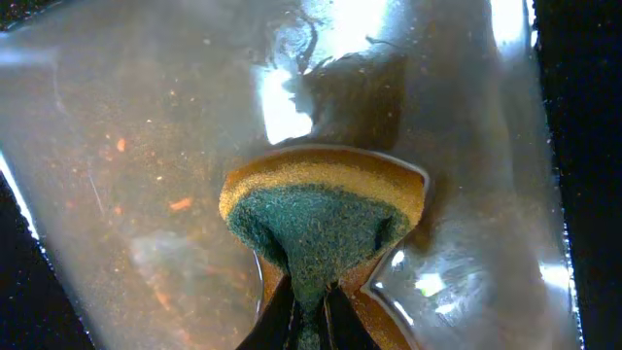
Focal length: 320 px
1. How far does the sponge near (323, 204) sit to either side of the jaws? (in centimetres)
Should be 0.4 centimeters to the right.
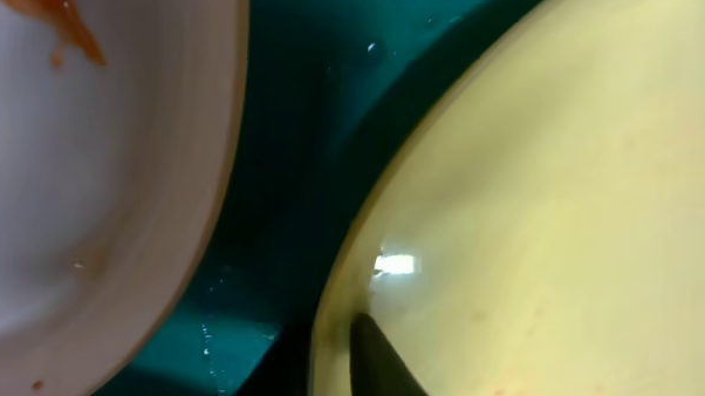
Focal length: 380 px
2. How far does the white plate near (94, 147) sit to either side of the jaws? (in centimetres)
Should be 4.3 centimeters to the left.
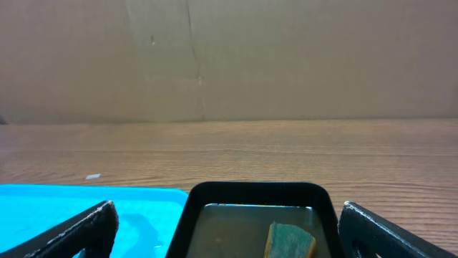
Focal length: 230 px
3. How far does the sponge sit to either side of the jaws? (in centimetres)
Should be 6.9 centimeters to the right.
